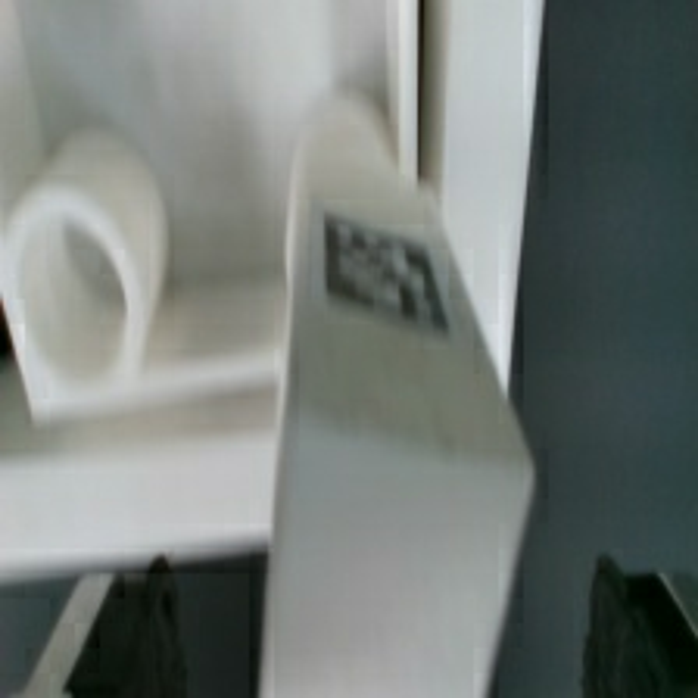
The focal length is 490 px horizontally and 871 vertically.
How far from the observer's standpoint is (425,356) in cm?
7.6

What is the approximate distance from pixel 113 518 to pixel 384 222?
0.100 m

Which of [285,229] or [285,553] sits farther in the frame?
[285,229]

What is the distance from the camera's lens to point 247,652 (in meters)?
0.205

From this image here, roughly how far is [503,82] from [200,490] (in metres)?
0.104

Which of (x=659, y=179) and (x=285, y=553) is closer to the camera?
(x=285, y=553)

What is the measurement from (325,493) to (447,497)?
1.6 centimetres

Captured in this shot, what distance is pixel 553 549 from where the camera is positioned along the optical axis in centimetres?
20.1

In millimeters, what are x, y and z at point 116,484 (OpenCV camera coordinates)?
(-68, 23, 143)

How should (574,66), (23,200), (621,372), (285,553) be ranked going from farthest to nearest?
(621,372)
(574,66)
(23,200)
(285,553)

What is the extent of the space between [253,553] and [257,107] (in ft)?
0.315

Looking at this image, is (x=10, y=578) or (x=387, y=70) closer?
(x=387, y=70)

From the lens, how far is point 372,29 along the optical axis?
13.5 cm

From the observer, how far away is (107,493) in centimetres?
14.4

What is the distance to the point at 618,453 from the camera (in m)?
0.188

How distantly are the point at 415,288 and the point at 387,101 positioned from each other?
0.205 ft

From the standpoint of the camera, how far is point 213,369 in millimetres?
138

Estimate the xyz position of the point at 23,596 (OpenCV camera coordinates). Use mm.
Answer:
(-124, 54, 185)

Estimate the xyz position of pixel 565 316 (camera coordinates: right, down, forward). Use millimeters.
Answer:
(72, -5, 169)

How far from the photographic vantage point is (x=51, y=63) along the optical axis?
13.2cm

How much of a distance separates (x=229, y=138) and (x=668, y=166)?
135 millimetres

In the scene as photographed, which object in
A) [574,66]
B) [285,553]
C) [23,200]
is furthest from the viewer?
[574,66]

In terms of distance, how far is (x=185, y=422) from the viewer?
14.2cm
